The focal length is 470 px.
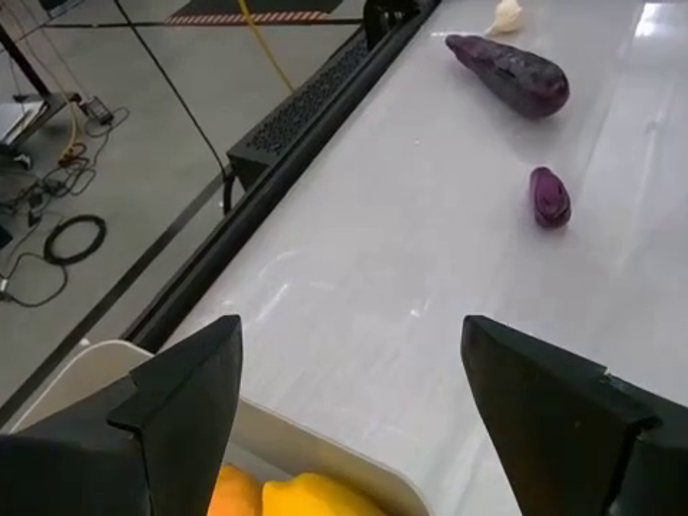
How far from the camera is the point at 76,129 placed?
103.54 inches

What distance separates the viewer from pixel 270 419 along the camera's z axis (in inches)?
7.59

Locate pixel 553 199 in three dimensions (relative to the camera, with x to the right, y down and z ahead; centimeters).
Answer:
(14.1, -3.9, 32.2)

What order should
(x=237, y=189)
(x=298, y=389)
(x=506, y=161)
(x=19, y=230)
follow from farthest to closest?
(x=19, y=230) > (x=237, y=189) > (x=506, y=161) > (x=298, y=389)

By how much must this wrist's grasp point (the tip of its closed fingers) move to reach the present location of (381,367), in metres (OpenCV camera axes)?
(0.020, 0.047, 0.176)

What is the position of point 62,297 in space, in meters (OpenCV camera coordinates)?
(-1.081, 0.151, 1.708)

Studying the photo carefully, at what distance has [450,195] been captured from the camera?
0.371 metres

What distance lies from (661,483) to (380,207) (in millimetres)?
330

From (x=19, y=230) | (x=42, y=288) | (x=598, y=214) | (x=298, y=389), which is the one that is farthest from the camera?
(x=19, y=230)

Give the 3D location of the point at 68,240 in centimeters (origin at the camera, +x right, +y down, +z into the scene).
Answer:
(-119.8, -7.8, 193.7)

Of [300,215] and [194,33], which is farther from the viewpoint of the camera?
[194,33]

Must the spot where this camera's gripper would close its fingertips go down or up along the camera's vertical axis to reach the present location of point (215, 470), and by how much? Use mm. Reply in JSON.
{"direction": "down", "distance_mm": 19}

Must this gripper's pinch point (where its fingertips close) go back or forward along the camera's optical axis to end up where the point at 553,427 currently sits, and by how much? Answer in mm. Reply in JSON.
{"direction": "back", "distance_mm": 33}

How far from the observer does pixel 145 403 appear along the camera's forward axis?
6.3 centimetres

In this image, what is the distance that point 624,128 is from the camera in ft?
1.242

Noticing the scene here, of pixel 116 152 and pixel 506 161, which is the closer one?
pixel 506 161

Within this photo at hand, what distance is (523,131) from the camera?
40.3 cm

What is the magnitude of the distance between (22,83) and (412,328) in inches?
146.35

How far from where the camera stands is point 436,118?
0.442m

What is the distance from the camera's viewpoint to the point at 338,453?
179 mm

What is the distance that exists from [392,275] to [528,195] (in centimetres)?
12.1

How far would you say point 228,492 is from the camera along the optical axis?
0.206 metres

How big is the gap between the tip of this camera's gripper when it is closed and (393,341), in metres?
0.191

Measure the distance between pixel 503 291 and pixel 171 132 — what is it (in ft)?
7.804

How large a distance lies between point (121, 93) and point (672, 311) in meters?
3.175

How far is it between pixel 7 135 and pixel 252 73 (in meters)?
1.368

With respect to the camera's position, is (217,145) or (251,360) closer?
(251,360)
